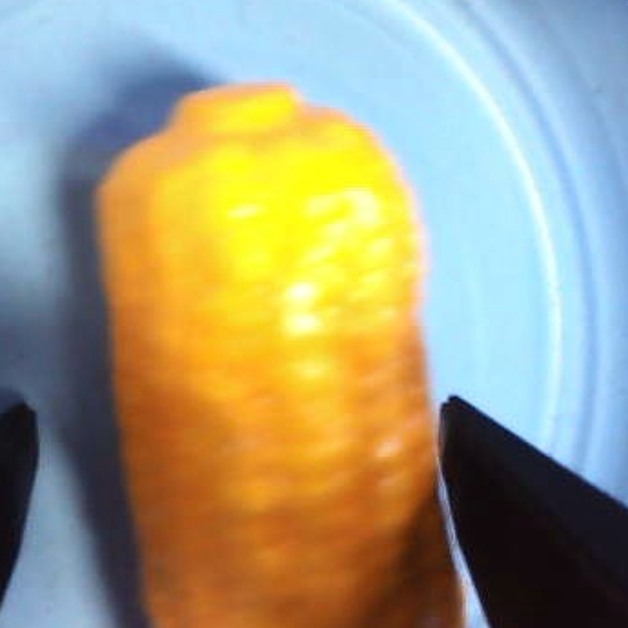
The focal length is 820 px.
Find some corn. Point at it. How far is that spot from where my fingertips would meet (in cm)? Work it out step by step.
Where the fingertips would meet: at (247, 423), depth ≈ 12.3 cm
Corn: at (257, 224), depth ≈ 10.4 cm
Ahead = object depth - fingertip depth = 10.4 - 12.3 = -1.9 cm
Right of the fingertips ≈ 0.1 cm
Down from the fingertips ≈ -3.0 cm
Total distance = √(ahead² + right² + down²) = √((-1.9)² + 0.1² + (-3.0)²) = 3.6 cm
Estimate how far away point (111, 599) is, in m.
0.137
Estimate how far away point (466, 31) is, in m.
0.172
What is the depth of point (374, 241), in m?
0.110
